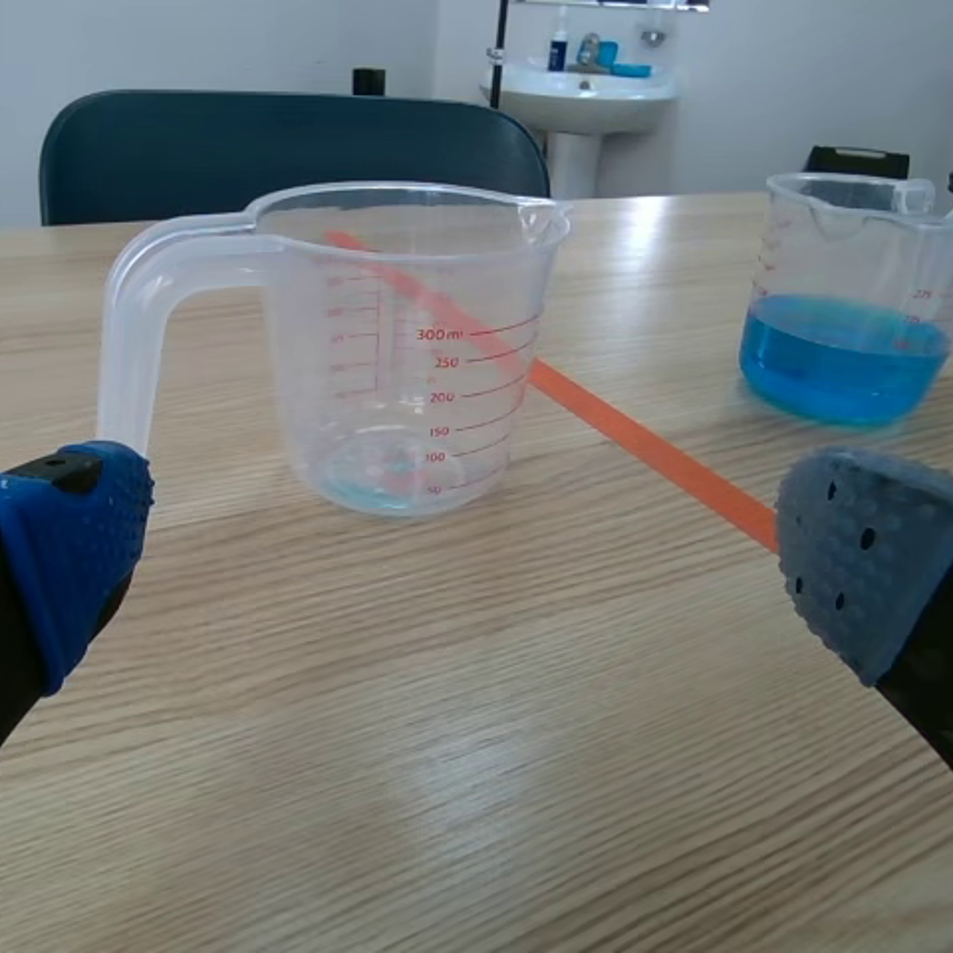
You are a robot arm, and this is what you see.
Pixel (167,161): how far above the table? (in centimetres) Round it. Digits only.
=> 3
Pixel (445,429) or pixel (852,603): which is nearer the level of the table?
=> pixel (445,429)
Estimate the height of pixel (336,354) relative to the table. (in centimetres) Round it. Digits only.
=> 6
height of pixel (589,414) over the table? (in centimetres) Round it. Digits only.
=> 0
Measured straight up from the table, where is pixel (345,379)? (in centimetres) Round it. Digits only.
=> 5
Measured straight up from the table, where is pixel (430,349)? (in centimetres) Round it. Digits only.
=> 6
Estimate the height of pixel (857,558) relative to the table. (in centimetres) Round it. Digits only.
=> 9
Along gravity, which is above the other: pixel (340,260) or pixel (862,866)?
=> pixel (340,260)
